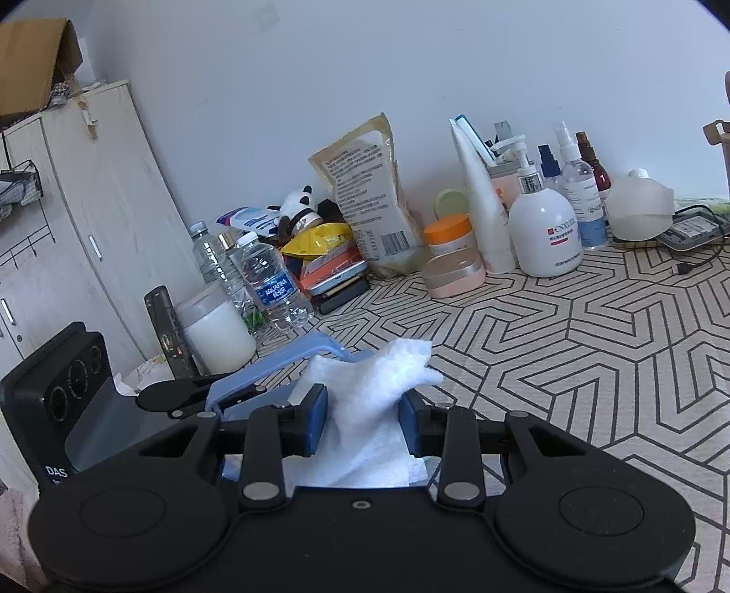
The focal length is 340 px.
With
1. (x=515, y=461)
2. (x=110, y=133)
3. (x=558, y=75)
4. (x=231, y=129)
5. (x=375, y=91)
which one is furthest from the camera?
(x=110, y=133)

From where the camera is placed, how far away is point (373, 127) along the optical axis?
404 millimetres

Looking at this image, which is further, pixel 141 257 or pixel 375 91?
pixel 141 257

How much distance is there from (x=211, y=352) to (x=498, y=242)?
393mm

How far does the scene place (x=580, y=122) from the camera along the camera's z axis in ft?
1.084

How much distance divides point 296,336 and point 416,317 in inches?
7.49

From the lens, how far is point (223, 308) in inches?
17.69

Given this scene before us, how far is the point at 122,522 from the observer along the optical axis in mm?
41

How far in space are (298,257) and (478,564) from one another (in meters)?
0.534

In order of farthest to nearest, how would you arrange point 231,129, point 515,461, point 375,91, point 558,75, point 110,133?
point 110,133 → point 231,129 → point 375,91 → point 558,75 → point 515,461

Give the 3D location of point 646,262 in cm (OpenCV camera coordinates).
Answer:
(27.9, -5.4, 24.3)

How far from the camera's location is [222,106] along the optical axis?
68.7 centimetres

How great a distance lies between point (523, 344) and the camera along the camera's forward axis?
0.247 metres

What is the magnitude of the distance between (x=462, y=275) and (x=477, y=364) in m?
0.137

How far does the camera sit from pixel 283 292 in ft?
1.601

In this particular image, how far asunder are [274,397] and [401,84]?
50.5 centimetres

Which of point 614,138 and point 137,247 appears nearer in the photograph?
point 614,138

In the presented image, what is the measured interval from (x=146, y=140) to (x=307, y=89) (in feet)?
2.619

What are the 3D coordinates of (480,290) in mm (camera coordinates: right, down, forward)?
(129, -30, 356)

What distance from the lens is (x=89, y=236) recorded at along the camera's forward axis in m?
0.799

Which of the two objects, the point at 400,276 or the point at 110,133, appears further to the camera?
the point at 110,133

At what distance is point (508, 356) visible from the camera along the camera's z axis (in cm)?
24.3

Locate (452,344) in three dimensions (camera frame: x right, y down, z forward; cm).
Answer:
(8.1, 2.3, 29.4)
